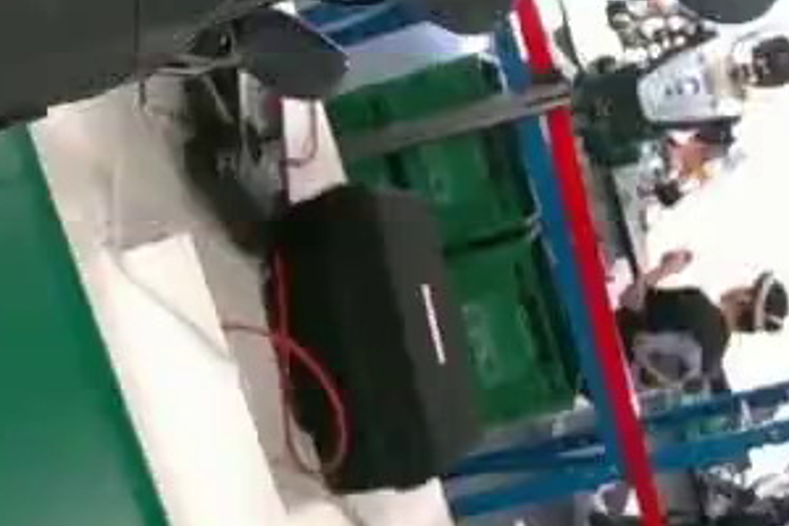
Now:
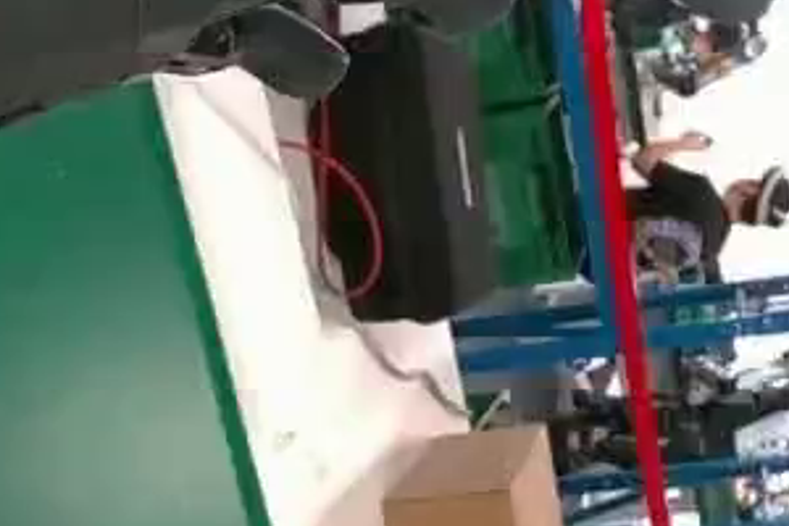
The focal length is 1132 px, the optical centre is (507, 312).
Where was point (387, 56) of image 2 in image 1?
[342, 214]
